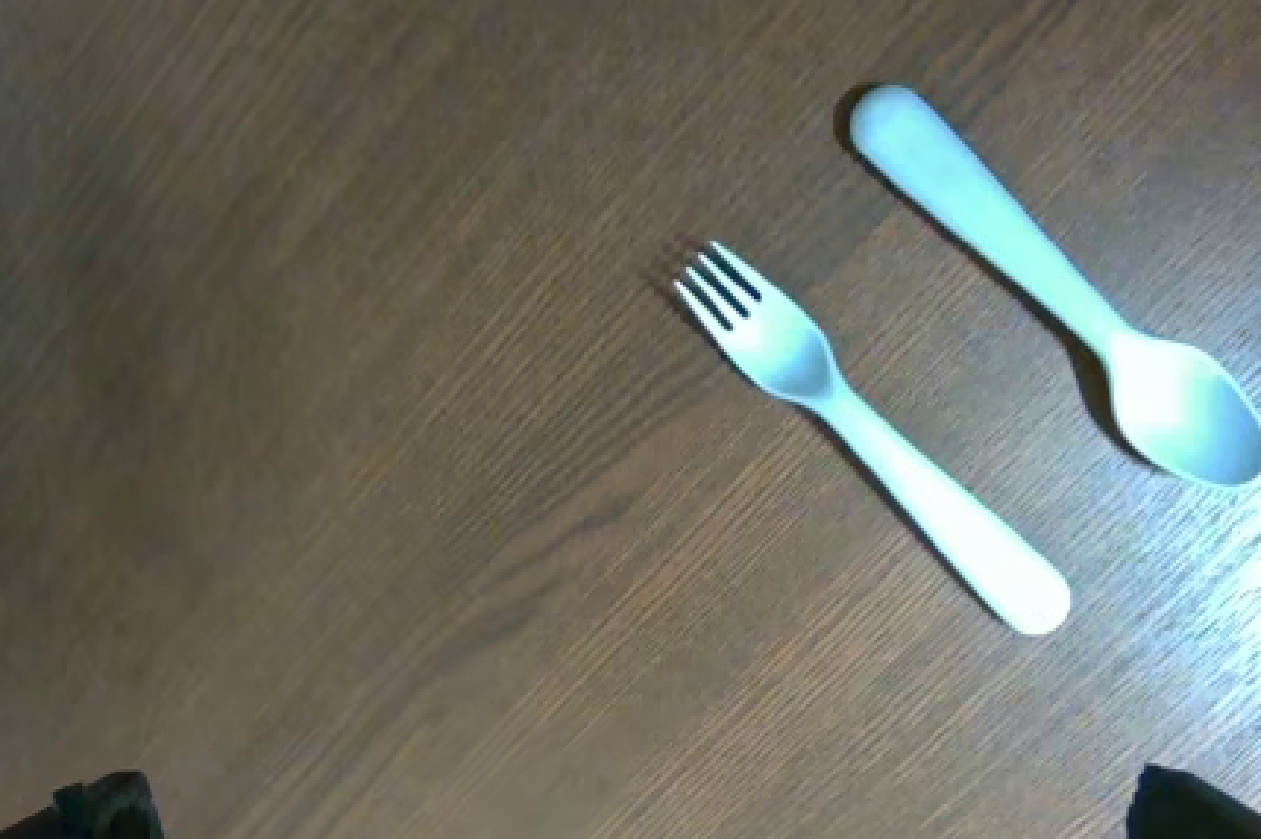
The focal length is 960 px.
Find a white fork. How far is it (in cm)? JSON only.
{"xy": [758, 324], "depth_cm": 29.1}
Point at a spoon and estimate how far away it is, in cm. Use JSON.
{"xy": [1189, 420], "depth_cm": 28.4}
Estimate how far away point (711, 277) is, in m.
0.292
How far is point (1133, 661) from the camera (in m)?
0.303
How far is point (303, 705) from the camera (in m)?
0.328
